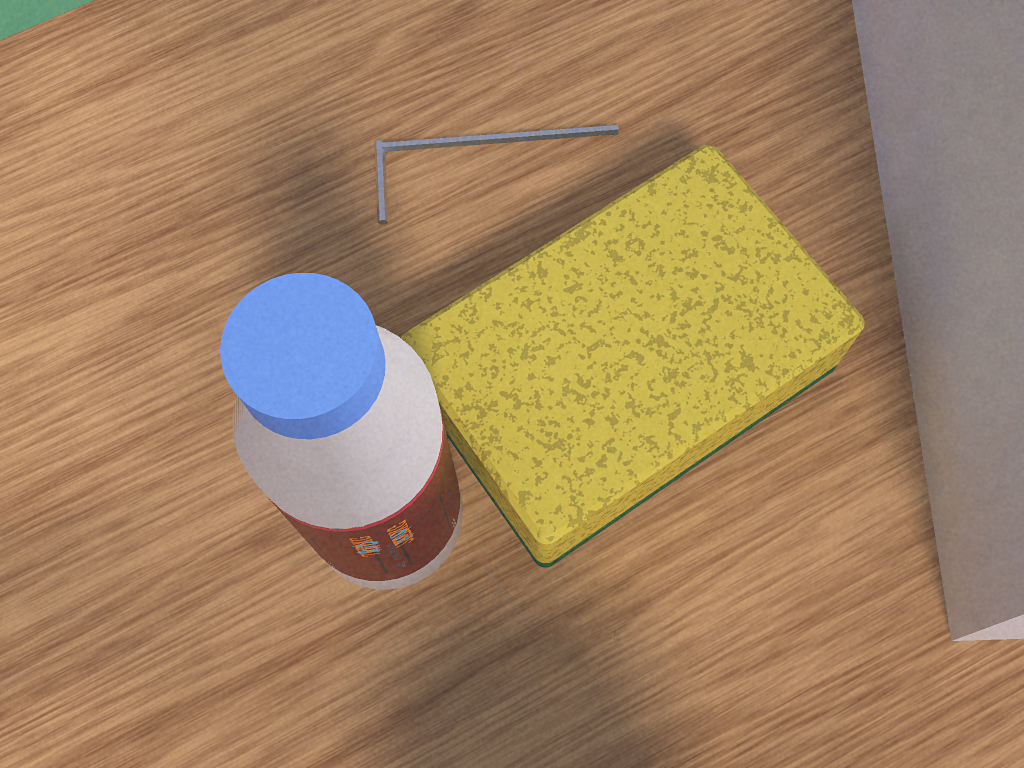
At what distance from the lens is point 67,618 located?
0.343 meters

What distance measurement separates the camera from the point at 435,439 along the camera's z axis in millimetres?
261

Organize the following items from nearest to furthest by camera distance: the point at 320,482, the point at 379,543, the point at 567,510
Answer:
the point at 320,482 < the point at 379,543 < the point at 567,510

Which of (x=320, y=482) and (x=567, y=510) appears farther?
(x=567, y=510)

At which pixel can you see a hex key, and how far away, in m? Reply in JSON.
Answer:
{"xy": [467, 141], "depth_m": 0.392}

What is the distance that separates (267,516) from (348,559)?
0.060 metres

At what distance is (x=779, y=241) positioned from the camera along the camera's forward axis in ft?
1.115

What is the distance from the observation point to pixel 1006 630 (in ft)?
1.040

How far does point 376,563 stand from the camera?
30.6cm

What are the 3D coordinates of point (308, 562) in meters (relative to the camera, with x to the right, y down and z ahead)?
(-0.061, 0.054, 0.348)

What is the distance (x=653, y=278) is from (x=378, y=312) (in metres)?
0.093

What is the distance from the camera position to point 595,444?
32.0 centimetres

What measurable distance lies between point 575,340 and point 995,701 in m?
0.158

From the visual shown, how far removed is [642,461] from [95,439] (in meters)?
0.172

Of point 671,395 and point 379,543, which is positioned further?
point 671,395

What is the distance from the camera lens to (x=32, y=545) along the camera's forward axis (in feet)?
1.151

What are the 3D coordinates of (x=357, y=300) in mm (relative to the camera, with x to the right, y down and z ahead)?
(-30, -16, 223)

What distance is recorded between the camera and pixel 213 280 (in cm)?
38.0
